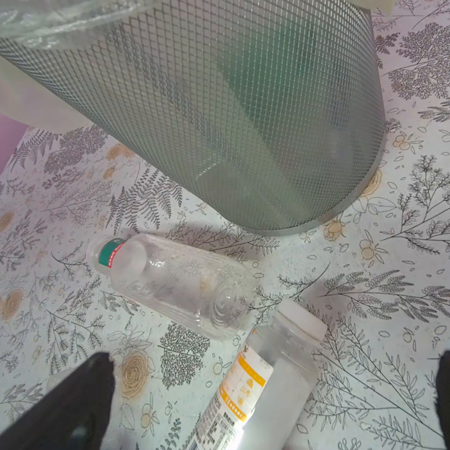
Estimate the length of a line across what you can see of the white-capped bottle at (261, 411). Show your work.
Actual span ≈ 5.7 cm
Edge pixels: (219, 388), (292, 429)
Span in the image = sqrt((292 - 219)^2 + (429 - 388)^2) = 84 px
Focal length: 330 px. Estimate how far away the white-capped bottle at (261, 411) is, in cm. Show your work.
Depth = focal length * actual span / span in the image = 330 * 5.7 / 84 = 22.4 cm
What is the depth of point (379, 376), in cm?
24.7
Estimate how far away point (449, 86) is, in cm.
33.9
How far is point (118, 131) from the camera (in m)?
0.201
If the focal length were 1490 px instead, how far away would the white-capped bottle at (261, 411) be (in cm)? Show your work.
Depth = focal length * actual span / span in the image = 1490 * 5.7 / 84 = 101.1 cm
